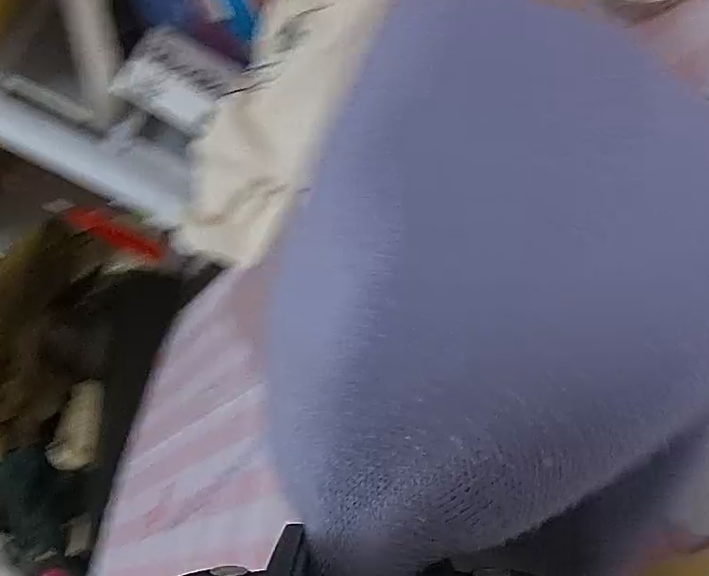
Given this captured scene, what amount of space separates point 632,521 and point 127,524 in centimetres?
54.8

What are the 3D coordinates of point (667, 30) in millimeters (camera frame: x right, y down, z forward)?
(135, -117, 271)

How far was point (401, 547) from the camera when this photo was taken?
0.103m

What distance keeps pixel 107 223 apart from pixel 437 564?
0.707 m

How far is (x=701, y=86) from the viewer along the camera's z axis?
23.9 cm

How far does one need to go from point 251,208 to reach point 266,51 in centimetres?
12.4

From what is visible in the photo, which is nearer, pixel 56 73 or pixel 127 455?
pixel 56 73

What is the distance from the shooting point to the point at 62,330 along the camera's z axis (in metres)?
0.752

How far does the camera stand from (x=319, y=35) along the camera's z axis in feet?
1.482

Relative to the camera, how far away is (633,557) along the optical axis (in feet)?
0.560

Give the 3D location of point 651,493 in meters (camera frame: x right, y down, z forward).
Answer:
(0.084, 0.056, 0.177)

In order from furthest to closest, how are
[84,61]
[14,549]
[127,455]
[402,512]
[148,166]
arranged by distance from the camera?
[14,549] > [127,455] > [148,166] > [84,61] > [402,512]

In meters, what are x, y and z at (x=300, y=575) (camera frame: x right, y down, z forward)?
(-0.008, 0.044, 0.101)

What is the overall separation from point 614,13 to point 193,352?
50.8 cm

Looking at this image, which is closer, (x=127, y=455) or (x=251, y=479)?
(x=251, y=479)

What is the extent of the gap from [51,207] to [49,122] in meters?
0.445

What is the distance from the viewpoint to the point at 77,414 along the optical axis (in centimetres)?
75.6

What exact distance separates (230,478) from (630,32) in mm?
358

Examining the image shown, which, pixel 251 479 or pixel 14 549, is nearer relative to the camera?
pixel 251 479

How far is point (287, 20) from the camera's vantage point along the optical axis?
0.480 m

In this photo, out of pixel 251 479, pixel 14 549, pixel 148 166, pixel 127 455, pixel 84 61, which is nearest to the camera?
pixel 251 479

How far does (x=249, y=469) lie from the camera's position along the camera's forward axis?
42.7cm

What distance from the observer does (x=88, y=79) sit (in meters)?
0.569
